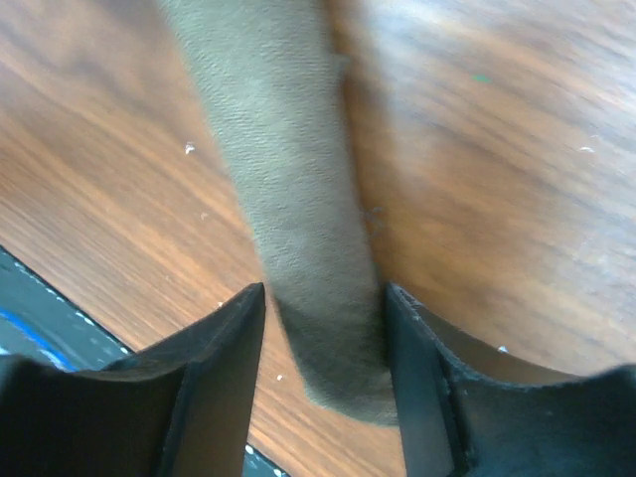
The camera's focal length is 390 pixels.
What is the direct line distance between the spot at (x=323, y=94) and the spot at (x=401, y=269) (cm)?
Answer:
Approximately 7.0 cm.
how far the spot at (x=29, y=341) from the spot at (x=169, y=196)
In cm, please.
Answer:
Approximately 21.6 cm.
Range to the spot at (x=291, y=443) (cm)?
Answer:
Approximately 22.4 cm.
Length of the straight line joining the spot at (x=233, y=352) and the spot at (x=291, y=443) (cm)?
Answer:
Approximately 15.6 cm.
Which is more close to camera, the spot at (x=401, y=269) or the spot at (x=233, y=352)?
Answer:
The spot at (x=233, y=352).
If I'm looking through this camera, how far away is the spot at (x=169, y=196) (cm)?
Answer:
Approximately 18.3 cm.
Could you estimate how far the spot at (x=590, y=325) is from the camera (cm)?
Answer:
Approximately 12.9 cm.
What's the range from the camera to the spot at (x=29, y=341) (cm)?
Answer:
Approximately 29.8 cm.
